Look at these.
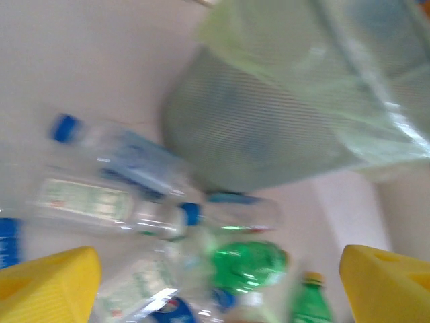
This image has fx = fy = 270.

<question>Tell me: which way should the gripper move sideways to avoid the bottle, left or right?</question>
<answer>right</answer>
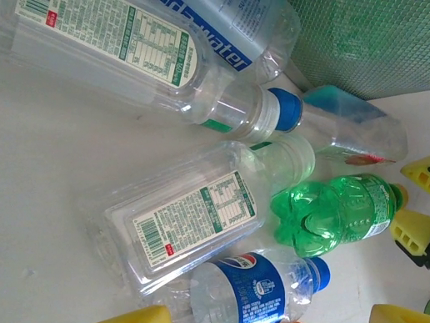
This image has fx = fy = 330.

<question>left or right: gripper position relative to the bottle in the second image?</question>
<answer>left</answer>
